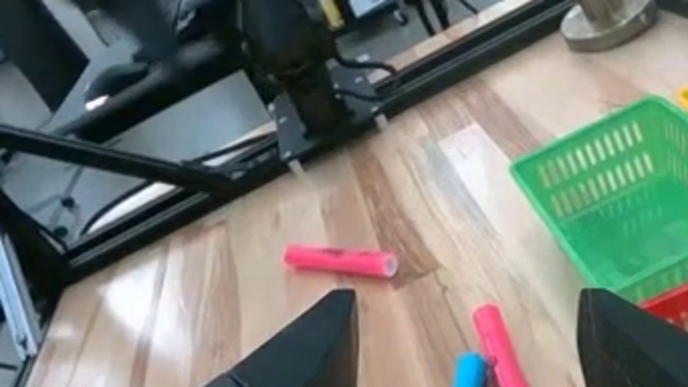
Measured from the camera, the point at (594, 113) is 54.8 centimetres away.
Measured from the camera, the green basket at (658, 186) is 43.2 centimetres away.
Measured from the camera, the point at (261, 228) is 66.9 centimetres away.
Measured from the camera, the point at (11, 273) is 71.6 centimetres away.
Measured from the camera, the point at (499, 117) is 61.9 centimetres away.
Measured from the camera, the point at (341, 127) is 72.4 centimetres away.
